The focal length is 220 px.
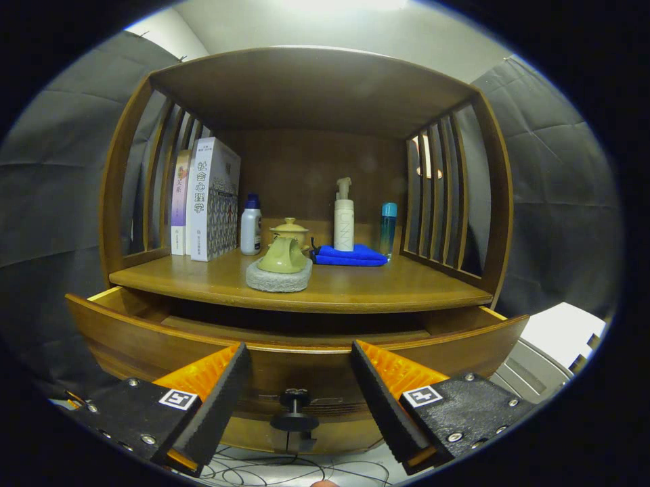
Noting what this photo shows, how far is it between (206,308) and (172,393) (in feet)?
1.200

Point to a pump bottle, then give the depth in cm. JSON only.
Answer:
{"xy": [343, 216], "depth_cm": 46.7}

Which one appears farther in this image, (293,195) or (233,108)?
(293,195)

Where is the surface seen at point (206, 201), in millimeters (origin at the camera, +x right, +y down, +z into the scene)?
(-186, -79, 312)

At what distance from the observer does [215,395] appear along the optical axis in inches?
2.61

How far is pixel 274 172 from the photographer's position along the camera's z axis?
51.9 centimetres

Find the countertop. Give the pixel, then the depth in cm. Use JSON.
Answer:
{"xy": [386, 288], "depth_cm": 27.7}

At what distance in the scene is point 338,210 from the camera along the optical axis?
1.544 ft

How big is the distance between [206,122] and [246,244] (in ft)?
1.227

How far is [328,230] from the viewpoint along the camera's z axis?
550mm

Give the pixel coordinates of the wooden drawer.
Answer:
[141, 342]

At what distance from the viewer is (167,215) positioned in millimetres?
329

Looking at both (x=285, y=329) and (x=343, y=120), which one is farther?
(x=343, y=120)

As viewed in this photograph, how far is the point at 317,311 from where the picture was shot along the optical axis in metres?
0.219

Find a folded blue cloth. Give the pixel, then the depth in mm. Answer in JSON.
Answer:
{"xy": [350, 256], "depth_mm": 396}

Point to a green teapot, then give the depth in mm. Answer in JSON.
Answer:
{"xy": [284, 251], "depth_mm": 250}

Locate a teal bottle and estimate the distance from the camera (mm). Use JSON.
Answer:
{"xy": [388, 228], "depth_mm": 473}

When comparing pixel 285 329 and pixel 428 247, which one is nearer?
pixel 285 329

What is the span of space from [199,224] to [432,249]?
17.47 inches

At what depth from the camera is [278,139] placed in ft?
1.668

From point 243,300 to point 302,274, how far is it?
0.248 feet

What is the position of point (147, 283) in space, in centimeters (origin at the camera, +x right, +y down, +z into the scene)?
(-20.6, 5.3, 19.5)

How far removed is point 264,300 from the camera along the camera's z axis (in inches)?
8.37
